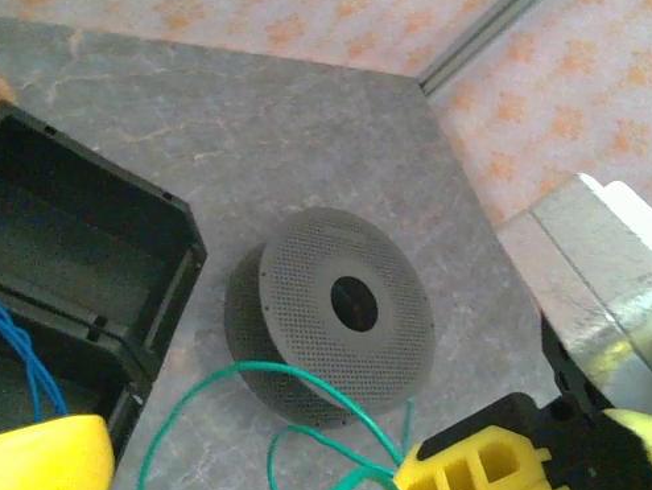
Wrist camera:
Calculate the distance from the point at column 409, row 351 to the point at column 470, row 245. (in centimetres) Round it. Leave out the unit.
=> 32
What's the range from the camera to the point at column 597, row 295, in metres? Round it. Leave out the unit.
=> 0.09
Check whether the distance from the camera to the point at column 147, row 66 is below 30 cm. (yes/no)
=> No.
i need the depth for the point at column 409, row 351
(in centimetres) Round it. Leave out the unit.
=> 49
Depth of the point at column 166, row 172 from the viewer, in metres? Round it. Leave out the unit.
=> 0.50
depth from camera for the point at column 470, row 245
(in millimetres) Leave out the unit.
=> 758
